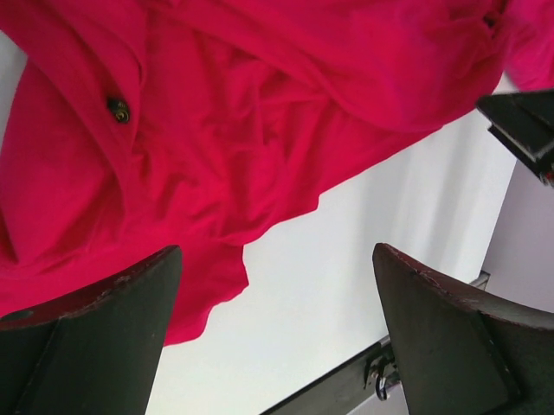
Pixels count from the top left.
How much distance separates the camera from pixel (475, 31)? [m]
approximately 0.368m
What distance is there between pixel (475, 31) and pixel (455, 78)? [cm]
approximately 5.0cm
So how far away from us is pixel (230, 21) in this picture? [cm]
approximately 21.8cm
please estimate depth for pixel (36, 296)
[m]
approximately 0.211m
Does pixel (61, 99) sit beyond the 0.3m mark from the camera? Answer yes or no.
no
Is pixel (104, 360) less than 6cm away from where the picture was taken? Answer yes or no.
no
